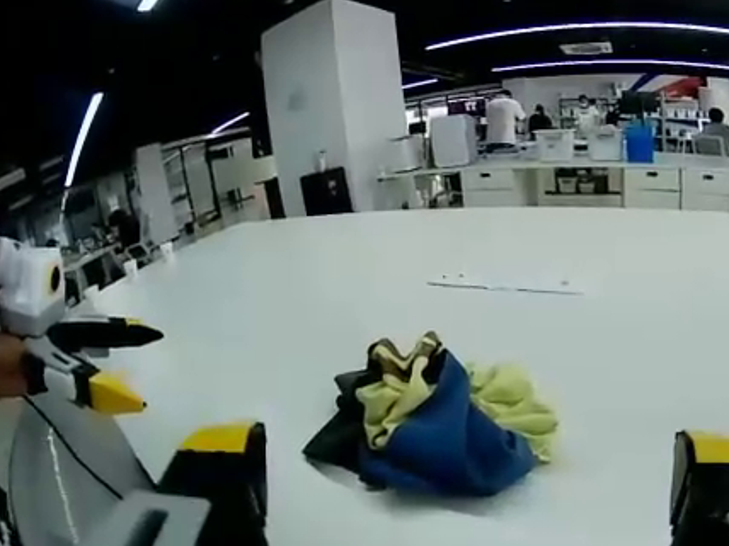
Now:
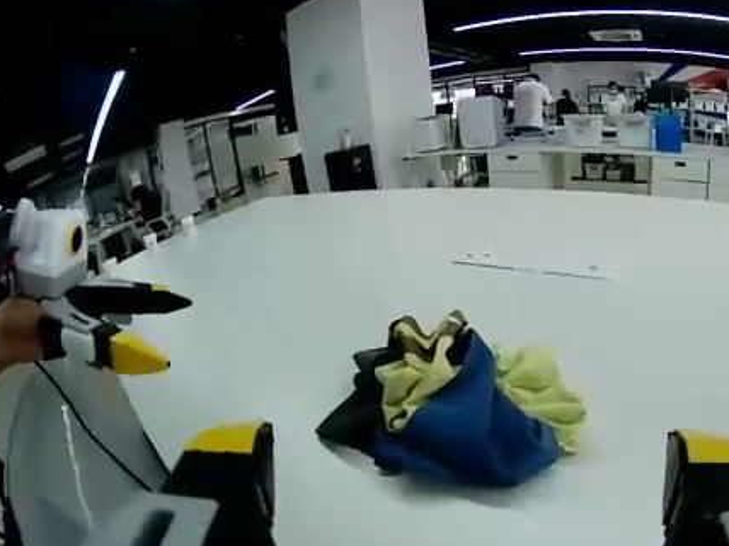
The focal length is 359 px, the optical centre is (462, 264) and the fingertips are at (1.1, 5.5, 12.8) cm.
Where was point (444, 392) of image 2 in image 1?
[421, 410]
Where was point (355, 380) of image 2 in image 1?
[337, 401]
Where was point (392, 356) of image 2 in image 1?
[371, 377]
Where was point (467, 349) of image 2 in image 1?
[441, 368]
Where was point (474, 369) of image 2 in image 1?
[448, 387]
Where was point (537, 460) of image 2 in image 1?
[513, 470]
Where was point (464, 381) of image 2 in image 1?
[439, 399]
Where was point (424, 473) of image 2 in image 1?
[408, 487]
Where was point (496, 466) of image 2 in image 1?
[474, 478]
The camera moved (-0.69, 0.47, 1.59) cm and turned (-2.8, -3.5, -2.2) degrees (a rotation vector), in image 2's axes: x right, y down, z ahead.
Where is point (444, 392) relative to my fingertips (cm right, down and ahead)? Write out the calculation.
Match in image 1: (421, 410)
Lens distortion: small
Without the rotation = (421, 410) rotated by (2.8, 3.5, 2.2) degrees = (439, 388)
Shift in x = 439 - 444 = -5 px, too small to triangulate
Depth by eye ≈ 28.6 cm
Right of the camera ≈ -1.5 cm
Down from the camera ≈ 10.7 cm
From the fingertips = (right, down, depth) - fingertips = (-1.5, 10.7, 28.6) - (1.1, 5.5, 12.8) = (-2.6, 5.2, 15.8) cm
Would closing now pinch that exact spot? no
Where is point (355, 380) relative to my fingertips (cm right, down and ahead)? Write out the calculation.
Match in image 1: (337, 401)
Lens distortion: too large to triangulate
Depth by eye ≈ 35.4 cm
Right of the camera ≈ -11.4 cm
Down from the camera ≈ 12.2 cm
From the fingertips = (right, down, depth) - fingertips = (-11.4, 12.2, 35.4) - (1.1, 5.5, 12.8) = (-12.5, 6.7, 22.6) cm
Would closing now pinch that exact spot? no
